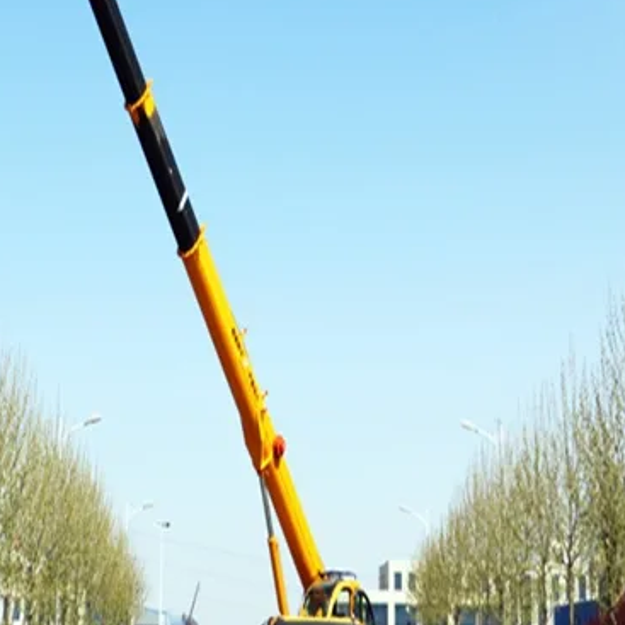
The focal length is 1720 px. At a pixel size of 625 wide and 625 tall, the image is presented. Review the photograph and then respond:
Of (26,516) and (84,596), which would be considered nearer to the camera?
(26,516)

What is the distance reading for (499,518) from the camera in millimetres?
65748

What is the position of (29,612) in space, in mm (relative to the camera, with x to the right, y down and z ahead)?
(-9975, 10533, 61454)

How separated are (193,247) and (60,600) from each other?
136 ft

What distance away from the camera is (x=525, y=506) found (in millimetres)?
59901

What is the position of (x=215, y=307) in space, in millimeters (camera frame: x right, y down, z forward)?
(-1548, -83, 27509)

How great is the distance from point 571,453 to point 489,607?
664 inches

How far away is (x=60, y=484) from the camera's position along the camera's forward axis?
2512 inches

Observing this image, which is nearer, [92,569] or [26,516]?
[26,516]

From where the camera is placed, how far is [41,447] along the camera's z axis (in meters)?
61.3

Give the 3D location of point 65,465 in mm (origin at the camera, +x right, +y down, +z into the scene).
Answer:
(-9497, 5874, 66627)

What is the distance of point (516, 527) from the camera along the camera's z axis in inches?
2413

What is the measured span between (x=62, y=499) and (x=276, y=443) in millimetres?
36336

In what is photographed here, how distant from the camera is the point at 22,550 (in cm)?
5642

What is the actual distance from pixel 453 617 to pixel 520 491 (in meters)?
22.5

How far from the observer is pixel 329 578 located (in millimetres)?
30855

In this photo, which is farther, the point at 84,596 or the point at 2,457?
the point at 84,596

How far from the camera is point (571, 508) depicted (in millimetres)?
54076

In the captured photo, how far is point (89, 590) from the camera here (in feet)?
254

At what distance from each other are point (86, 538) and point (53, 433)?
328 inches

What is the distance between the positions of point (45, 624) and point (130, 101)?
46.3 metres
